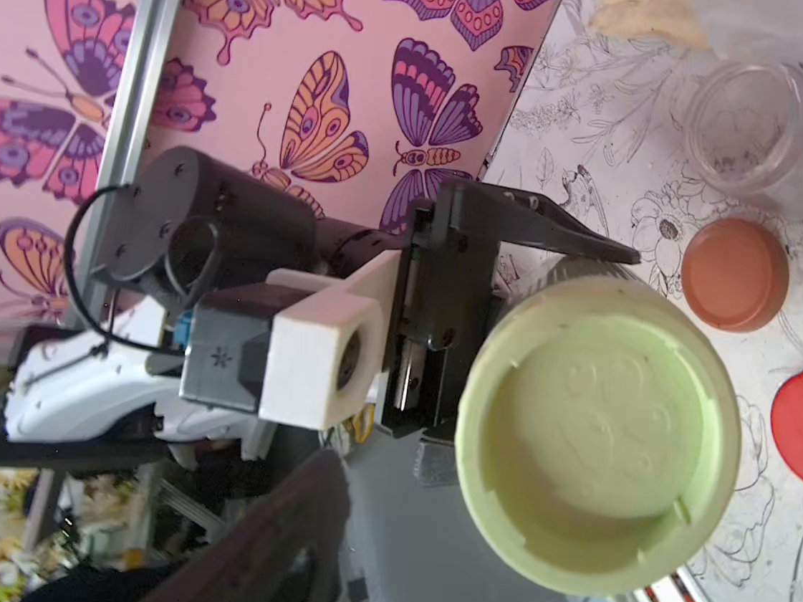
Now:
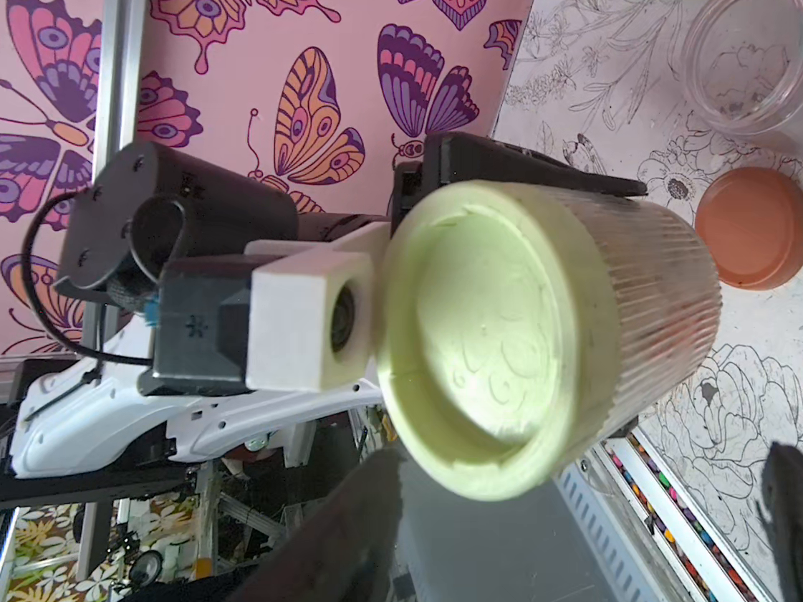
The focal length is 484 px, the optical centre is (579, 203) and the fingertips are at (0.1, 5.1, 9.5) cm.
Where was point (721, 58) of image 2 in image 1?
[719, 116]
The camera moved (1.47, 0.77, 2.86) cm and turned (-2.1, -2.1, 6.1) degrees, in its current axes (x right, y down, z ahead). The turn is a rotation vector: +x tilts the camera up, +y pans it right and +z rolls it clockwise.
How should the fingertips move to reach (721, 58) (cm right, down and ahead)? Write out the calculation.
Same point in image 1: (719, 116)
Lens distortion: small, but non-square pixels can throw off triangulation
Depth ~ 27.9 cm
Right of the camera ~ 8.2 cm
Down from the camera ~ -7.8 cm
From the fingertips = (right, down, depth) - fingertips = (8.2, -7.8, 27.9) - (0.1, 5.1, 9.5) = (8.1, -12.9, 18.4) cm
Between the fingers? no
